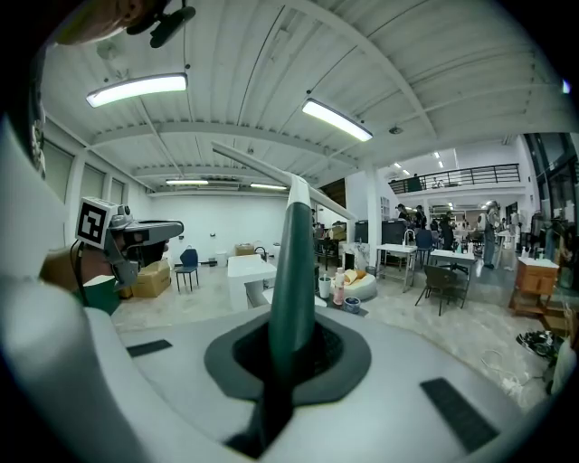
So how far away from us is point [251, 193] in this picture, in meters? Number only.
4.73

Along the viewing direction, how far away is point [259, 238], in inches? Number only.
207

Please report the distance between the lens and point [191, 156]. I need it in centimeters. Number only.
246

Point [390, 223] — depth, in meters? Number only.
2.75

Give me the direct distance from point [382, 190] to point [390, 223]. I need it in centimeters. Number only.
223

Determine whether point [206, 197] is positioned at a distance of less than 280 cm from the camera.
No

